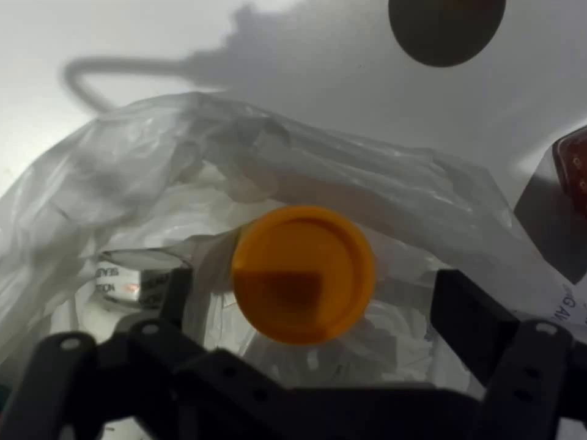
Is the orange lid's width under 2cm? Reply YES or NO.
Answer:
NO
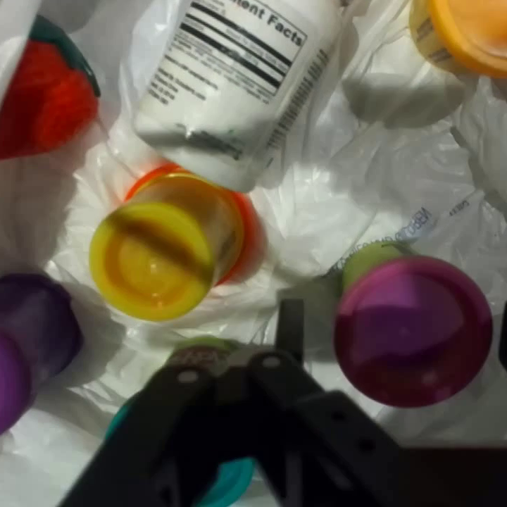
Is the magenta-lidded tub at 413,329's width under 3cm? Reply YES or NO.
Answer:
NO
